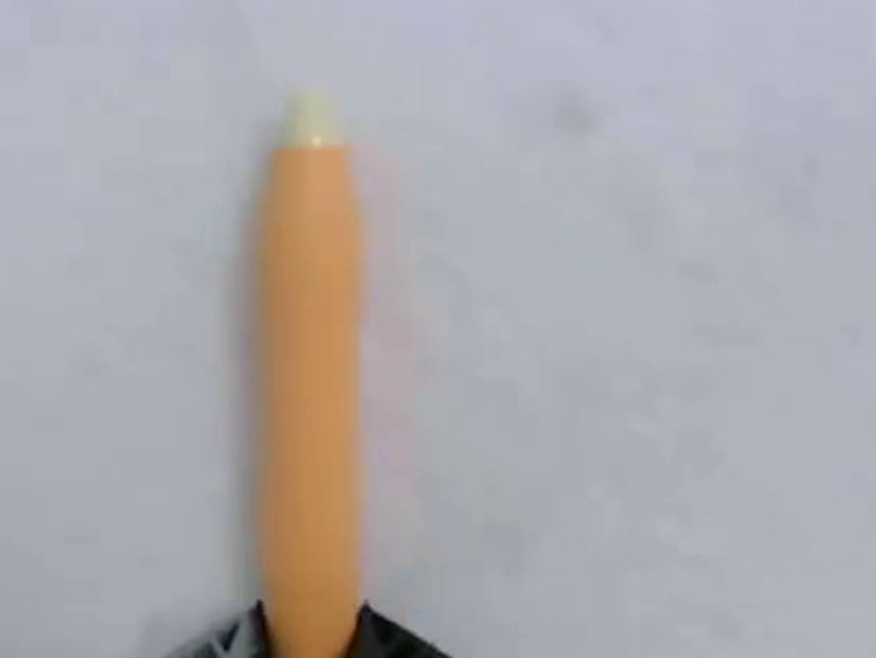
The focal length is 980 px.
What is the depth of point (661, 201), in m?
0.122
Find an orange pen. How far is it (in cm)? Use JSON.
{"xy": [306, 356], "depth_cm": 12.9}
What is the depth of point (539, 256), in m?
0.125
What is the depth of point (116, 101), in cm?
12.4
